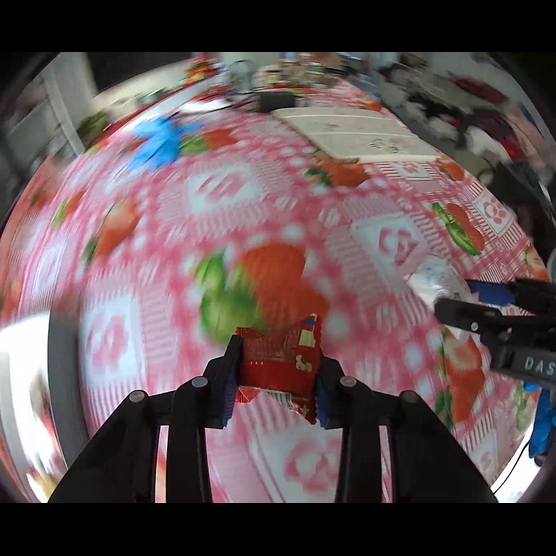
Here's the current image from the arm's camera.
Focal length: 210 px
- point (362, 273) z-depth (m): 0.147
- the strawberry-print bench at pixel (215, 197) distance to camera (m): 0.181
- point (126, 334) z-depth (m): 0.128
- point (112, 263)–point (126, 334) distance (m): 0.073
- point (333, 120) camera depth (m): 0.249
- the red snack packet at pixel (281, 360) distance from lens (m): 0.094
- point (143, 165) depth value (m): 0.215
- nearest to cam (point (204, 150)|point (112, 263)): point (112, 263)
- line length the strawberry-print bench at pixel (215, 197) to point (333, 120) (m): 0.245
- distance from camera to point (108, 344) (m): 0.123
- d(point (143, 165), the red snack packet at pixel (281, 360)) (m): 0.296
